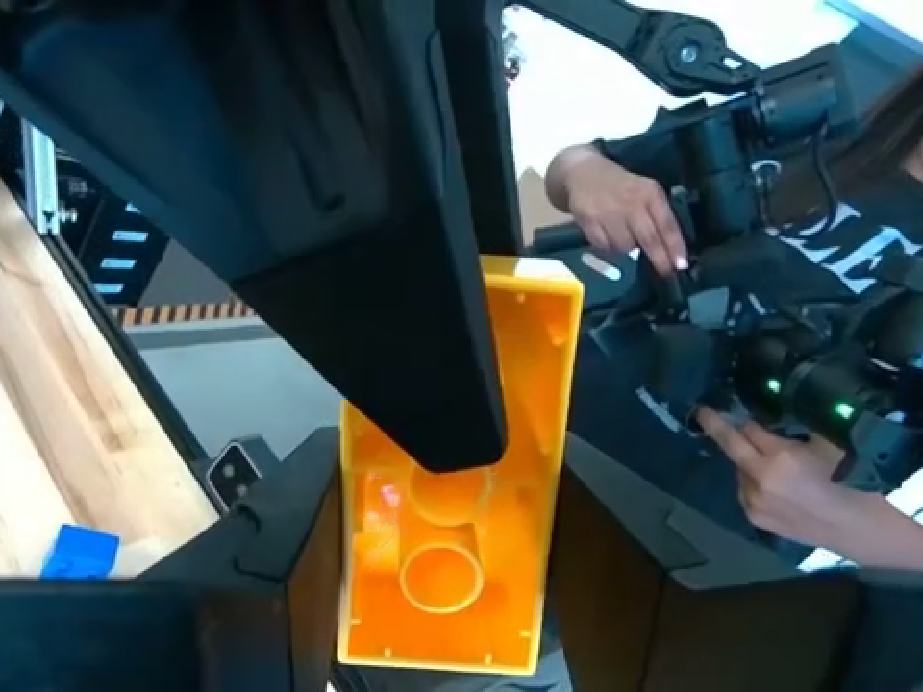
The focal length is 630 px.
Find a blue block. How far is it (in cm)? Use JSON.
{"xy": [81, 558], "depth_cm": 33.2}
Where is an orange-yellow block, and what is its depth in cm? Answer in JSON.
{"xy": [445, 531], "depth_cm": 9.5}
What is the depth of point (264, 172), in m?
0.06
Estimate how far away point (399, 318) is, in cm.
6.8
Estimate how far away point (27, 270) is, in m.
0.51
